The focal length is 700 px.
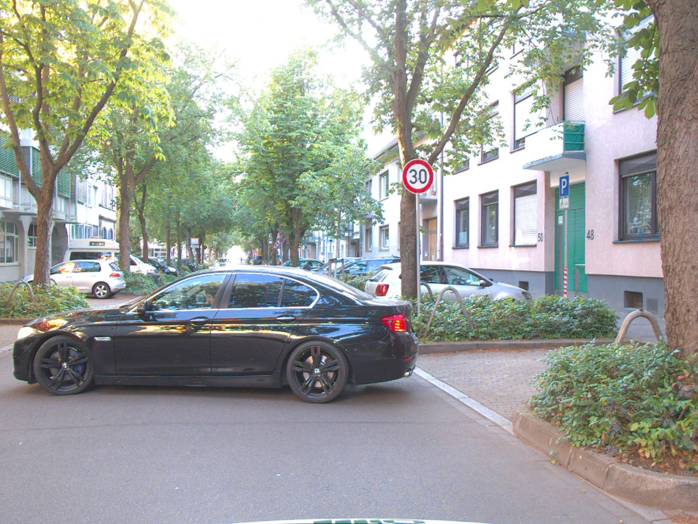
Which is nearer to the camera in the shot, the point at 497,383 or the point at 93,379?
the point at 93,379

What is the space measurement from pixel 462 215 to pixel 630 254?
1381 centimetres

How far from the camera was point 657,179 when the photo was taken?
18.7 meters

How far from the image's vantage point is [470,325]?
12.5m

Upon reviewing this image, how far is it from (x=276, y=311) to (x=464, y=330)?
546cm

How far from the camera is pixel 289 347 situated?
7590mm

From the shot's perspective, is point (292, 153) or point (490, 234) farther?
point (292, 153)

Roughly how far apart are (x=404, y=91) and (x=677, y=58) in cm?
730

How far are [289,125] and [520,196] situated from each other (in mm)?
15547

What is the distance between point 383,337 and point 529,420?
1.93 metres

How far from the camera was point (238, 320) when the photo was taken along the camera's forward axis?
7713 millimetres

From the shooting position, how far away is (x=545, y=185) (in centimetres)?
2131

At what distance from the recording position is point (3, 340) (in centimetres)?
1357

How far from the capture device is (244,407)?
742cm

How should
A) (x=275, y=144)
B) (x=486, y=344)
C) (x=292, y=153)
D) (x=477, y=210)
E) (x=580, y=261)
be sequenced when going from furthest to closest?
(x=275, y=144) → (x=292, y=153) → (x=477, y=210) → (x=580, y=261) → (x=486, y=344)

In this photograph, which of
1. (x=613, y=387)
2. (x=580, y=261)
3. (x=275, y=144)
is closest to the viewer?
(x=613, y=387)

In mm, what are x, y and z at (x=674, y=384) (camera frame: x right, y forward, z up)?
(2269, 4969, -816)

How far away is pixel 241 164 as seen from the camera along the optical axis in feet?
152

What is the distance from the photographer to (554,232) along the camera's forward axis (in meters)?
21.3

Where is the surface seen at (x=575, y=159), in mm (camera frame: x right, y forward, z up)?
(5995, 18818, 2604)

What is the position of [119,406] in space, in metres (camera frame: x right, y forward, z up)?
(-2.40, 7.32, -1.44)

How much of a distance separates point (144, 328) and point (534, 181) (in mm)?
16951
